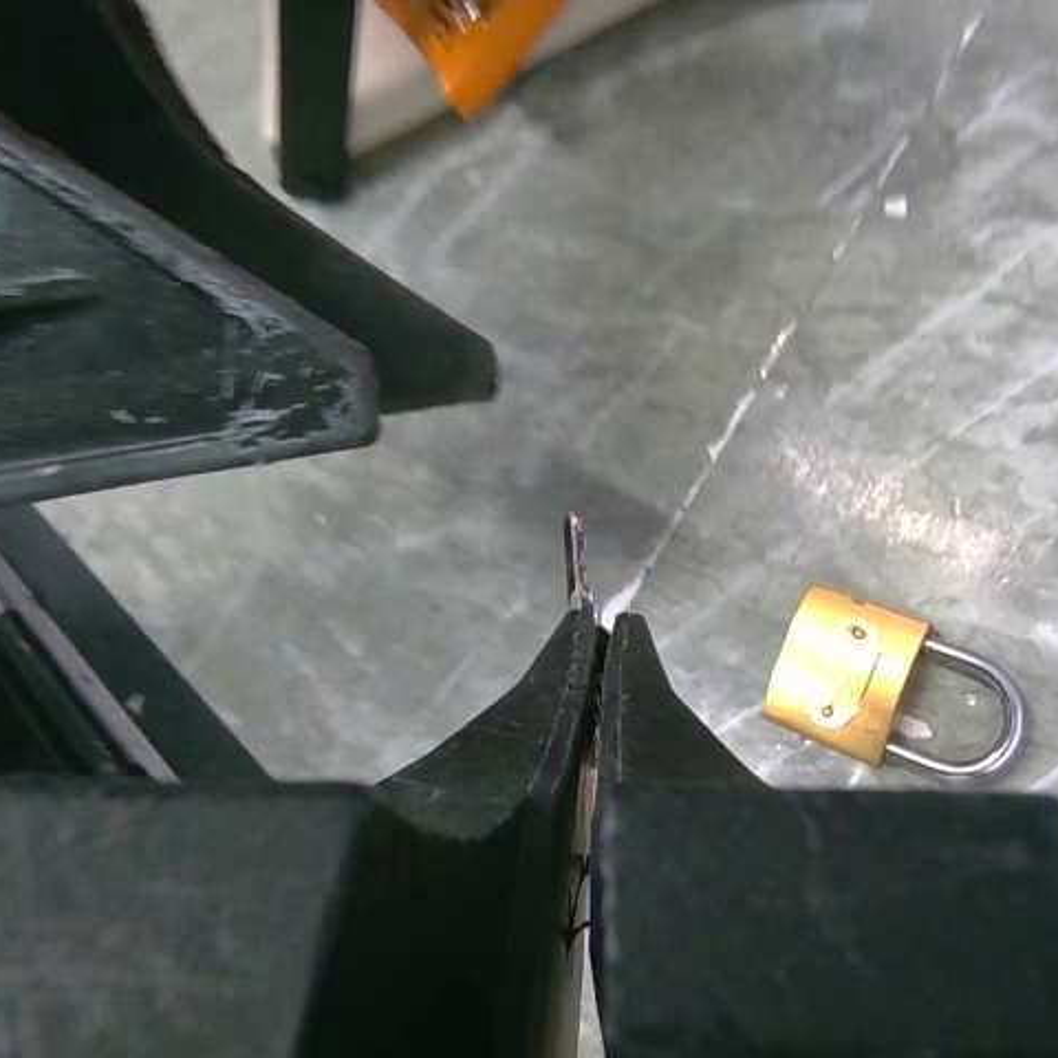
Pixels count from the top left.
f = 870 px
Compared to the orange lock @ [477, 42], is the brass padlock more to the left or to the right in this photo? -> Right
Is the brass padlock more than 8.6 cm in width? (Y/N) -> N
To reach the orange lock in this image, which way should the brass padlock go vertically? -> Up
